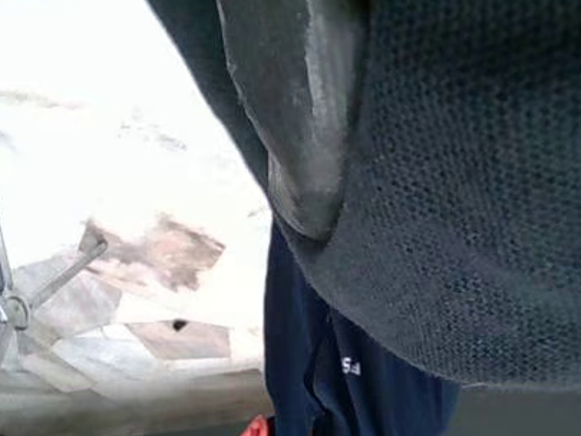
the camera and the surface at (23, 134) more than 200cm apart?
No
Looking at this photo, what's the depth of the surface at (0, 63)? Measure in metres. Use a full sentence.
The surface at (0, 63) has a depth from the camera of 1.038m.
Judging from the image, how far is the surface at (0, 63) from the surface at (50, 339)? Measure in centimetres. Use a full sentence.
Between the surface at (0, 63) and the surface at (50, 339), the distance is 82.5cm.
